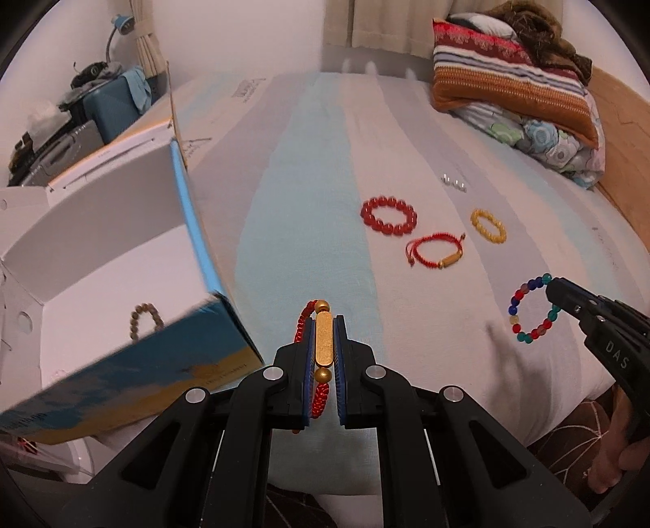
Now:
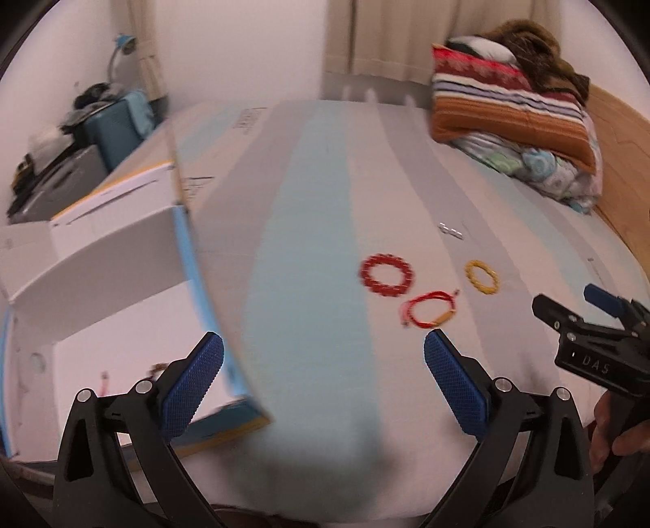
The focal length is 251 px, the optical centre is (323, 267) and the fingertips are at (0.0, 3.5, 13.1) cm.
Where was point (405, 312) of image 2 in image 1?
[410, 250]
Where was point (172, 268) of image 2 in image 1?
[166, 209]
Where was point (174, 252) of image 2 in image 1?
[170, 188]
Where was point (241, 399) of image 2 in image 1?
[219, 297]
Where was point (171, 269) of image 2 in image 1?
[165, 211]
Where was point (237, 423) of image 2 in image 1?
[218, 352]
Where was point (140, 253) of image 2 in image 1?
[134, 193]
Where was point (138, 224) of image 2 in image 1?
[134, 162]
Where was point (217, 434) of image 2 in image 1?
[196, 371]
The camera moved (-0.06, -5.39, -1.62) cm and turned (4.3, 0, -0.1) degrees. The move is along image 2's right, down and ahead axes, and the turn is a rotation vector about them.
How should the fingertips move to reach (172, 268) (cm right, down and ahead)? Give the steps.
Match in image 1: (166, 209)
Lens distortion: too large to triangulate
Depth ~ 29.1 cm
Right of the camera ~ -20.1 cm
Down from the camera ~ 0.1 cm
From the fingertips = (right, down, depth) - fingertips = (-20.1, 0.1, 29.1) - (0.0, 3.5, 13.1) = (-20.1, -3.4, 16.0) cm
Between the fingers? no
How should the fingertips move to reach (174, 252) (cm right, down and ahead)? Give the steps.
Match in image 1: (170, 188)
Lens distortion: too large to triangulate
Depth ~ 27.9 cm
Right of the camera ~ -18.9 cm
Down from the camera ~ -1.9 cm
From the fingertips = (right, down, depth) - fingertips = (-18.9, -1.9, 27.9) - (0.0, 3.5, 13.1) = (-18.9, -5.4, 14.8) cm
Between the fingers? no
